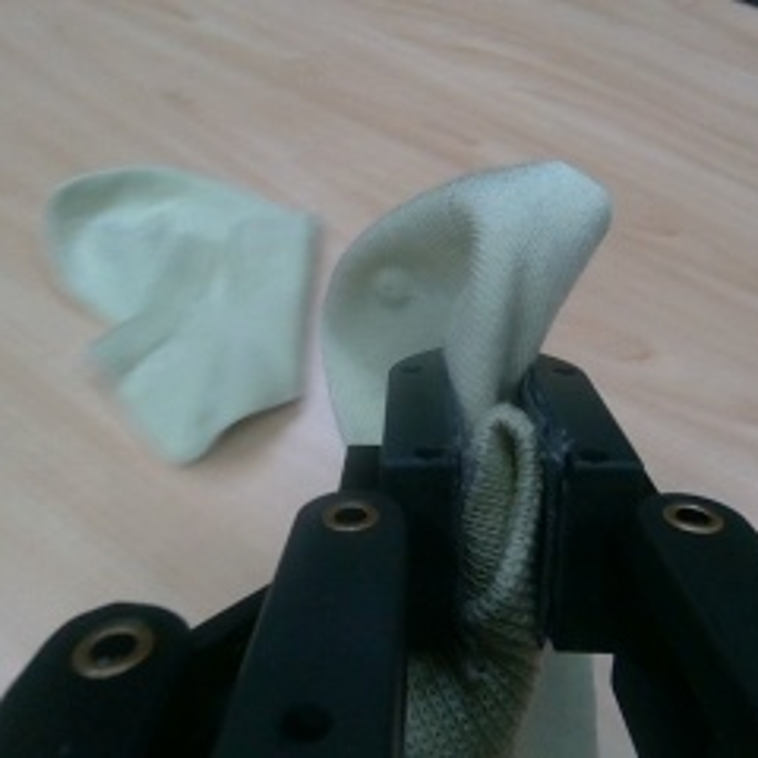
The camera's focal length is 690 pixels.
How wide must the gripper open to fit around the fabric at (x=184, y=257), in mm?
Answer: Around 85 millimetres across.
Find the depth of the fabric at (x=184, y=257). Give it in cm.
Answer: I'd say 26.6 centimetres.
